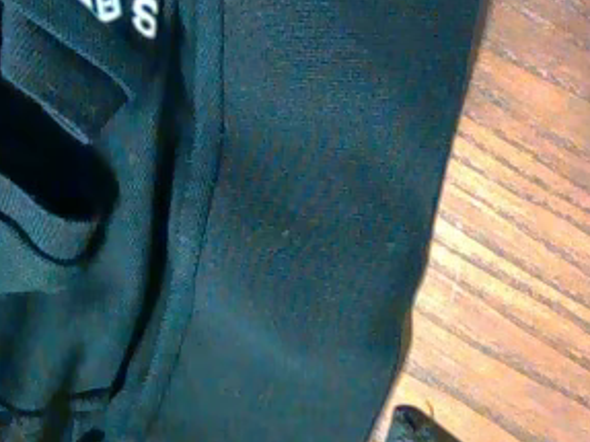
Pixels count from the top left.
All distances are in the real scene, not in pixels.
The direct distance between the point at [175, 175] and the point at [467, 235] works out to 8 cm.
The point at [91, 42] has a depth from the camera of 14 cm.
The point at [167, 165] lies at a distance from the point at [91, 42] of about 4 cm.
